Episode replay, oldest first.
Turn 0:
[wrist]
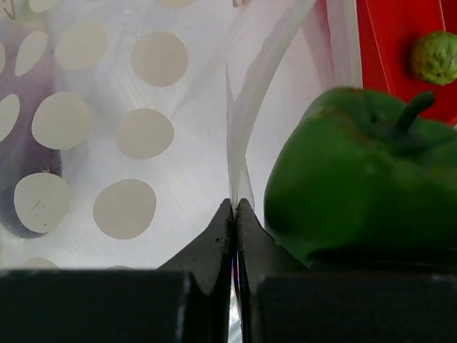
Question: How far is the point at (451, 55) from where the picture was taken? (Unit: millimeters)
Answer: 465 millimetres

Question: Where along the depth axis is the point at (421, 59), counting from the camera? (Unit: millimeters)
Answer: 490 millimetres

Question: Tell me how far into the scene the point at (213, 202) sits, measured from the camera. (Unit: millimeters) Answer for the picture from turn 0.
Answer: 379 millimetres

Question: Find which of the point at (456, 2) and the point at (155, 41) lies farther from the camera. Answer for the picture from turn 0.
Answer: The point at (456, 2)

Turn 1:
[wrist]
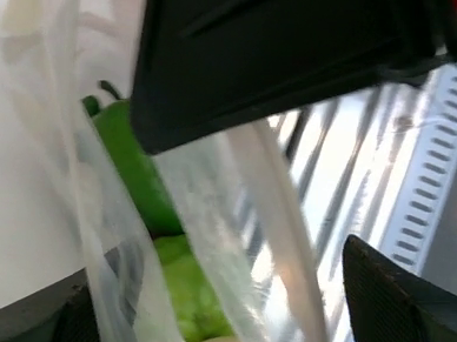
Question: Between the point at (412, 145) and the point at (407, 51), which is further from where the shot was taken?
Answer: The point at (412, 145)

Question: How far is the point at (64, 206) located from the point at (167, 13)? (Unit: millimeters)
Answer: 264 millimetres

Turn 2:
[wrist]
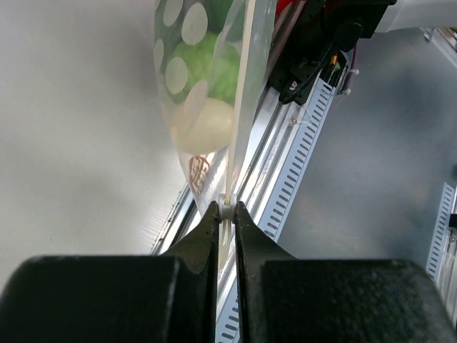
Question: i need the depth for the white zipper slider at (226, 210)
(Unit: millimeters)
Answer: 133 millimetres

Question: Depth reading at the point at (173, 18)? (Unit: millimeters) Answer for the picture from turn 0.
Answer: 331 millimetres

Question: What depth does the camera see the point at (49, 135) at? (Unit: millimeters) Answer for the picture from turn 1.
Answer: 345 millimetres

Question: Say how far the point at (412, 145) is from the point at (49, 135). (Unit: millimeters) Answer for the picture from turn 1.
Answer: 282 millimetres

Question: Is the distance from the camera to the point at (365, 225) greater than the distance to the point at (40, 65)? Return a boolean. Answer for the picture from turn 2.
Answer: True

